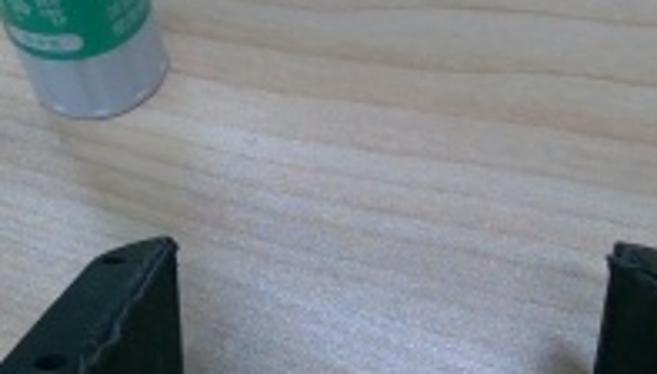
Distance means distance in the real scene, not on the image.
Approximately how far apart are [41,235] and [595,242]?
9.0cm

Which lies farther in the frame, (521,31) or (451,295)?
(521,31)

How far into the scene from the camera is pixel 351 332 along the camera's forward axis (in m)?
0.11

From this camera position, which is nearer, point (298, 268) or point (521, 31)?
point (298, 268)

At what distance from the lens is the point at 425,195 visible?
0.404ft

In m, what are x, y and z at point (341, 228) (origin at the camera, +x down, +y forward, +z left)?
(0.007, 0.119, -0.002)

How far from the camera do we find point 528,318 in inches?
4.32

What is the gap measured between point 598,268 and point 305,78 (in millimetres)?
63

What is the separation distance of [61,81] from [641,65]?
106mm

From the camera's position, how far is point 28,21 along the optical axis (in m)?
0.12

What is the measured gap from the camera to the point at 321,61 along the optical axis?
0.462 feet

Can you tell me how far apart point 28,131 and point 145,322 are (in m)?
0.07

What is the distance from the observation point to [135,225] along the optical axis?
0.12 meters

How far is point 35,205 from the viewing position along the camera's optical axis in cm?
12.2

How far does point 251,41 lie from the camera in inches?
5.67

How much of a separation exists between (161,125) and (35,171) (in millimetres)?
23

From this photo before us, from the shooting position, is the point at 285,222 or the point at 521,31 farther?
the point at 521,31

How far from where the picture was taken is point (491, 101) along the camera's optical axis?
135 millimetres

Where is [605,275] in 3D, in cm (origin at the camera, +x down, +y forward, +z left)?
(1.4, 11.4, -4.4)

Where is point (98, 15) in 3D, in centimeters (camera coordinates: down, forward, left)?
(-2.6, 11.6, 3.6)

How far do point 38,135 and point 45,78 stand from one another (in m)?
0.01
